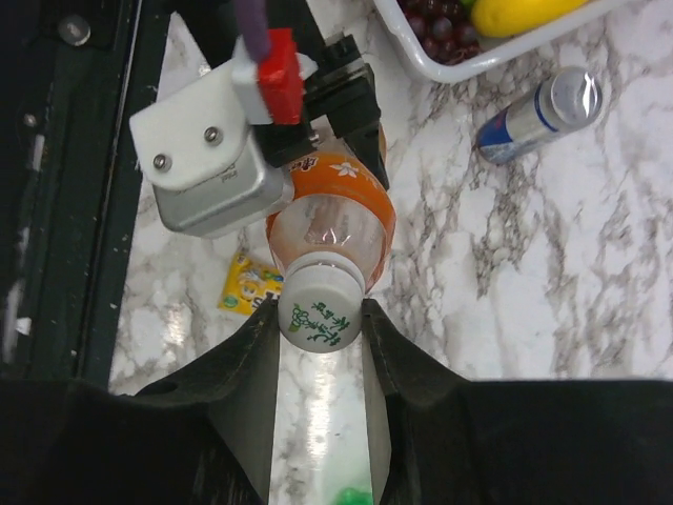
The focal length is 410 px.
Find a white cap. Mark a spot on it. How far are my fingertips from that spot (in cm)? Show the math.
Where the fingertips would meet: at (322, 309), depth ≈ 14.9 cm
White cap: at (323, 288), depth ≈ 13.2 cm
Ahead = object depth - fingertip depth = 13.2 - 14.9 = -1.7 cm
Right of the fingertips ≈ 0.1 cm
Down from the fingertips ≈ -0.9 cm
Straight-line distance = √(ahead² + right² + down²) = √((-1.7)² + 0.1² + (-0.9)²) = 1.9 cm
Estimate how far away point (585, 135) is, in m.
0.478
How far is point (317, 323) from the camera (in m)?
0.137
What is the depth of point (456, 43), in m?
0.398
